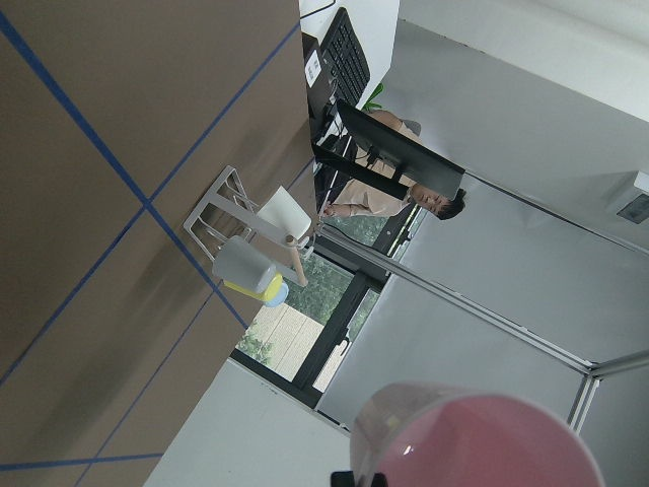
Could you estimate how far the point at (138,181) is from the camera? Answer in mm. The depth is 609 millimetres.
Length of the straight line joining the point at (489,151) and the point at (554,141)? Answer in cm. That's roughly 40.0 centimetres.
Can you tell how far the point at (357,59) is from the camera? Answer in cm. 135.3 centimetres, roughly.
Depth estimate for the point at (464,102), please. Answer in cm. Depth: 251.8 centimetres.
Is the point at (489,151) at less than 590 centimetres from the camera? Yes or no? yes
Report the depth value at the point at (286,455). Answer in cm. That's 221.6 centimetres.
